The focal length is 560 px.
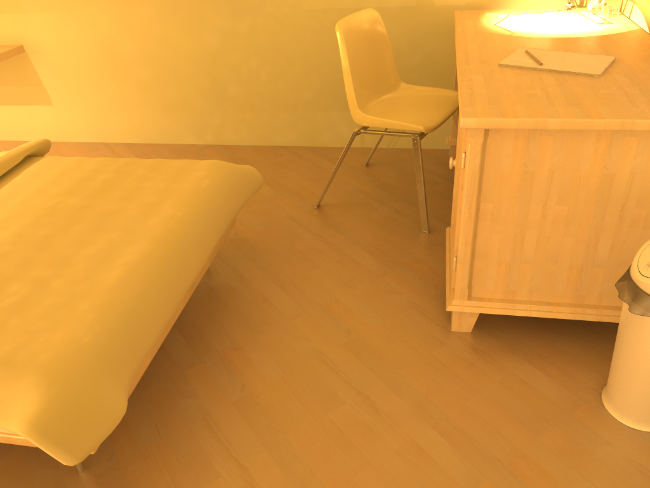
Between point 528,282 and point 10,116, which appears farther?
point 10,116

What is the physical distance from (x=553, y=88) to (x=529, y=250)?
455mm

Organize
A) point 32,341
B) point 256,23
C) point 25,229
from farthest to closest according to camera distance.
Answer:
point 256,23, point 25,229, point 32,341

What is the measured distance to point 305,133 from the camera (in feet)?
10.3

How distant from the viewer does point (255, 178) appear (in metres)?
2.09

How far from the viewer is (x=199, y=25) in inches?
115

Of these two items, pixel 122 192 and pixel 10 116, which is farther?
pixel 10 116

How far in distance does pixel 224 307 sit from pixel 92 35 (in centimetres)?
194

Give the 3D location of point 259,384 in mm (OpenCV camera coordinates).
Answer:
(-192, 414, 1659)

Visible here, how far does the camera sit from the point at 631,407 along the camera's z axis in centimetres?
144

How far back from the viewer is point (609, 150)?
4.69 ft

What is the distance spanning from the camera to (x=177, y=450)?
1.48 meters

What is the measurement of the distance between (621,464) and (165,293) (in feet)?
3.99

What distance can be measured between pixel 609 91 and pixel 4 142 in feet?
11.1

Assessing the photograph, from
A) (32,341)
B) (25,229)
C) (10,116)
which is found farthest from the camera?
(10,116)

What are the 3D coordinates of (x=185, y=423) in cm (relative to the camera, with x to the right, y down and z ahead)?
(-38, 49, 155)

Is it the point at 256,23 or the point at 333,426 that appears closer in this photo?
the point at 333,426

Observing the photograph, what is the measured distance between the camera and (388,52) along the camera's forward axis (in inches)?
97.5

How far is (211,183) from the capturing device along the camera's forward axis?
187 centimetres

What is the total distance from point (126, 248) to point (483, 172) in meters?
0.99

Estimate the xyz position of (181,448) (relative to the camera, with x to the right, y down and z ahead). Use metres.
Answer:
(-0.38, 0.54, 1.48)

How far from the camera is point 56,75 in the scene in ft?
10.5

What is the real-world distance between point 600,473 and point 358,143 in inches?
83.6
